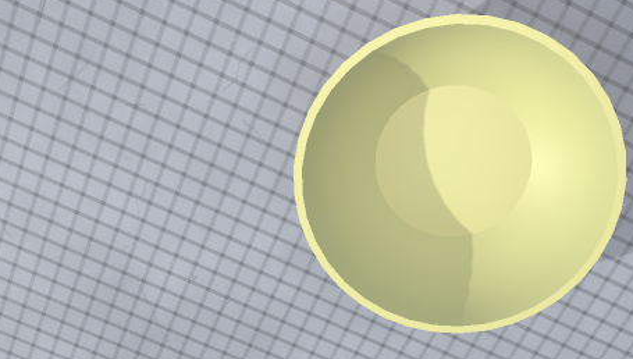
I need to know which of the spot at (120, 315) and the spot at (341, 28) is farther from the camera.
The spot at (120, 315).

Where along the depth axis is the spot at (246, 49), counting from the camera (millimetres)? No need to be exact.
271 mm.

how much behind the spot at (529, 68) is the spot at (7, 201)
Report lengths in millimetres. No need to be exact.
62 mm.

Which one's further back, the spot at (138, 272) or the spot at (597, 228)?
The spot at (138, 272).

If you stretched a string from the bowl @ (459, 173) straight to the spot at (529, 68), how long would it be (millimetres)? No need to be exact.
50 mm.

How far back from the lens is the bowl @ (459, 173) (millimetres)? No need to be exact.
270 mm.

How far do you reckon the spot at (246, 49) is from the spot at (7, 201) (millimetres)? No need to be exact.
123 mm.

